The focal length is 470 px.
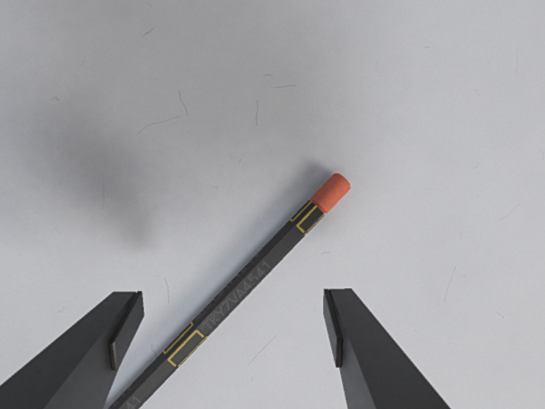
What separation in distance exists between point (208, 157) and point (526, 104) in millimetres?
122

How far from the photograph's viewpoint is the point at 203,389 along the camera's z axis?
0.562 feet

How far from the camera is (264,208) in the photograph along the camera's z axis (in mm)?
169

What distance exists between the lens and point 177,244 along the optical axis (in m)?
0.166

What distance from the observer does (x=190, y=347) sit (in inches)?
6.37

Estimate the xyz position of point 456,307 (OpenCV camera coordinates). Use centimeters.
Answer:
(7.1, 4.0, 18.2)

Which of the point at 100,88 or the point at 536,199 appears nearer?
the point at 100,88

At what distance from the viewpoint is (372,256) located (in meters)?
0.176

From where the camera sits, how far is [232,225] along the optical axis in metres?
0.168

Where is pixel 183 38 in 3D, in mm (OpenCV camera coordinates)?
(-30, -57, 161)

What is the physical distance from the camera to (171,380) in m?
0.169

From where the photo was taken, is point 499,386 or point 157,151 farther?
point 499,386

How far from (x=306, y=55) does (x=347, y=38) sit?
0.053 feet

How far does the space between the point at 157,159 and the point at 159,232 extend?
25 millimetres

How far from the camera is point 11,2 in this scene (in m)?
0.153

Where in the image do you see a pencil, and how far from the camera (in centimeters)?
(230, 297), 16.2 centimeters

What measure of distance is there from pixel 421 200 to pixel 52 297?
0.449ft
